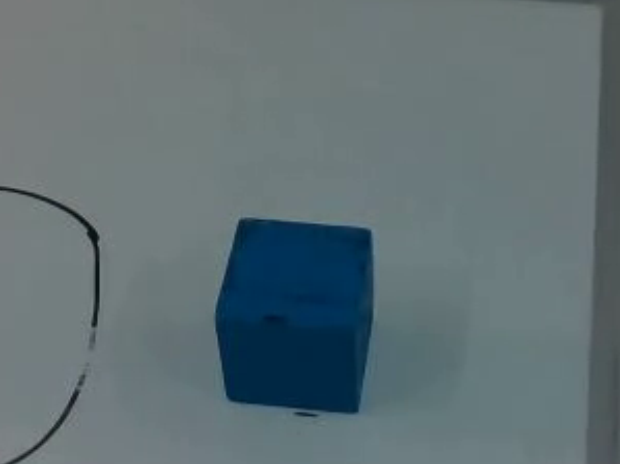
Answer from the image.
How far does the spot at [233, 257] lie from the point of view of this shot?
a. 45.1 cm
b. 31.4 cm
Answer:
a
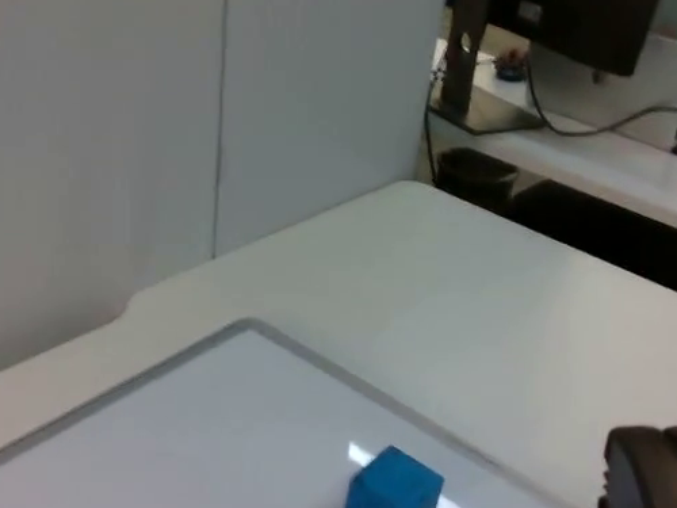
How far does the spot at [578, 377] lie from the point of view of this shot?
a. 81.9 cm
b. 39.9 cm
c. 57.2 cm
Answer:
a
